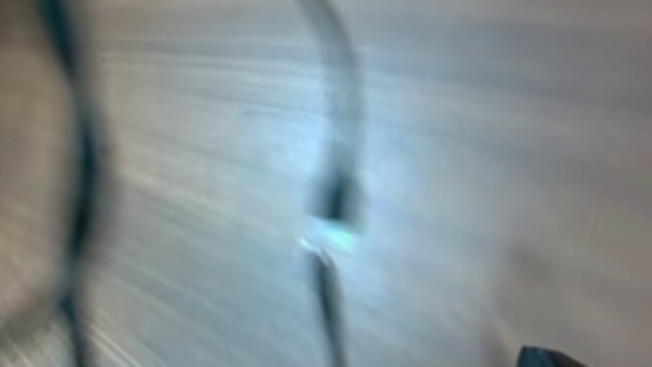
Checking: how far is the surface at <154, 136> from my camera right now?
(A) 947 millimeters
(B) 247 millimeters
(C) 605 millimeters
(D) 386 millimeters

C

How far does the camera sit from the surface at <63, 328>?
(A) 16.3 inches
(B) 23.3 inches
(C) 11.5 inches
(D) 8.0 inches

B

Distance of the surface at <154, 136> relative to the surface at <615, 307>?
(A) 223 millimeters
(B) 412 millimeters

B

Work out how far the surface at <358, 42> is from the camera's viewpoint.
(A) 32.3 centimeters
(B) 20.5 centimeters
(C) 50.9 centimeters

C

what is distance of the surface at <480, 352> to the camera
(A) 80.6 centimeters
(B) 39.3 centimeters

B

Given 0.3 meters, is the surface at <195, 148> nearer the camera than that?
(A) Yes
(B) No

B

